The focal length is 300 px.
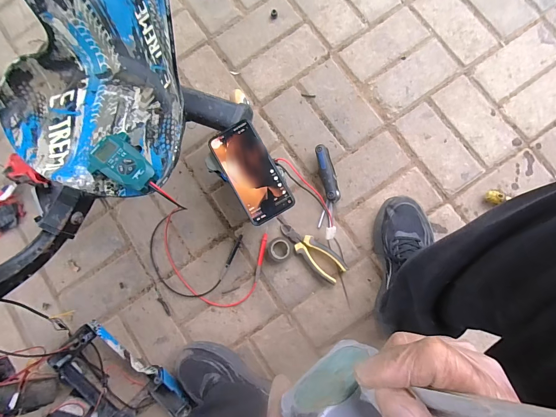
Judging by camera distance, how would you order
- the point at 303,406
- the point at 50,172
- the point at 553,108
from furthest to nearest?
1. the point at 553,108
2. the point at 50,172
3. the point at 303,406

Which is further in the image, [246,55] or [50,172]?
[246,55]

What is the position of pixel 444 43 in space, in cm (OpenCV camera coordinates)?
(36.1, -35.8, 65.2)

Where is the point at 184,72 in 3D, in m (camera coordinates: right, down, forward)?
(-0.213, -0.311, 0.689)

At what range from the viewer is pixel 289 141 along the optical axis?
65.4cm

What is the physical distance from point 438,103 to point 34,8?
74.3cm

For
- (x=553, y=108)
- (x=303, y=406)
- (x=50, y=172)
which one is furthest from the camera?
(x=553, y=108)

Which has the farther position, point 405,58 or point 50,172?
point 405,58

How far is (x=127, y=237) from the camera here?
658 millimetres

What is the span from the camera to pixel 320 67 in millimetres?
664

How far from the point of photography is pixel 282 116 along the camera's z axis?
0.66m

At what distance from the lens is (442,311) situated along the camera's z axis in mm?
407

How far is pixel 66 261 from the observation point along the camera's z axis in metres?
0.65

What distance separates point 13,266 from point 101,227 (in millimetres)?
226

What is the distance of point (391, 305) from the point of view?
0.49m

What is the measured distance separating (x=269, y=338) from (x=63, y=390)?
1.439 feet

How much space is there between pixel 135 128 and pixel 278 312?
17.33 inches

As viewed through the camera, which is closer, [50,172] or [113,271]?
[50,172]

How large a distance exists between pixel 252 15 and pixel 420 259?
63.6cm

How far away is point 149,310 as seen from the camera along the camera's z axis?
0.63 metres

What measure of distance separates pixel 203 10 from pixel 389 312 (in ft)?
2.49

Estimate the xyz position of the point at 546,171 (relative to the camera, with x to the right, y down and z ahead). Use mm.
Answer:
(542, -75, 606)

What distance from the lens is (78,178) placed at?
47.3 centimetres
